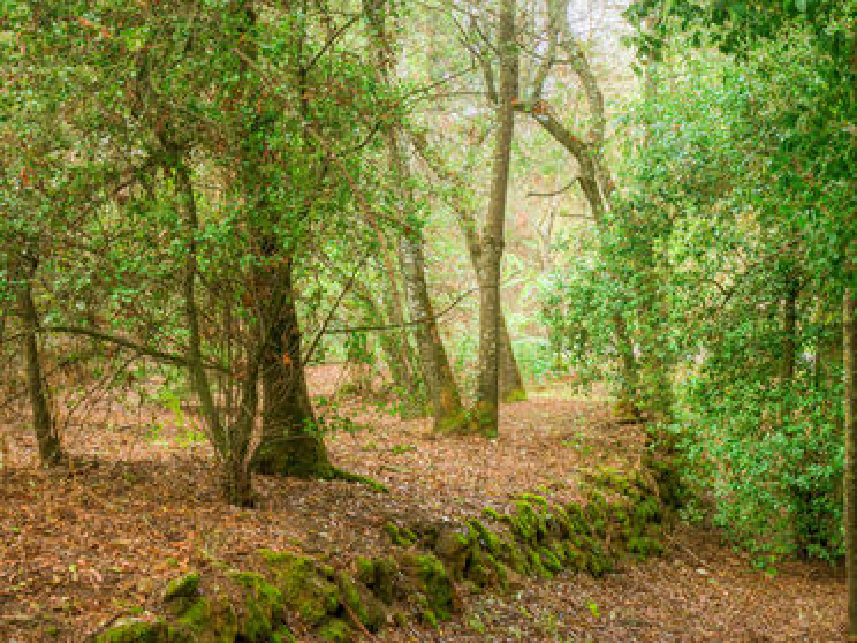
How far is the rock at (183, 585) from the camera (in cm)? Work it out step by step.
Edges: (164, 591), (199, 584)
True size ≈ 21.1 cm
Size in pixels = sqrt((199 - 164)^2 + (591 - 584)^2) = 36 px
Focal length ≈ 810 px
Distance = focal length * true size / size in pixels = 810 * 21.1 / 36 = 474.8 cm
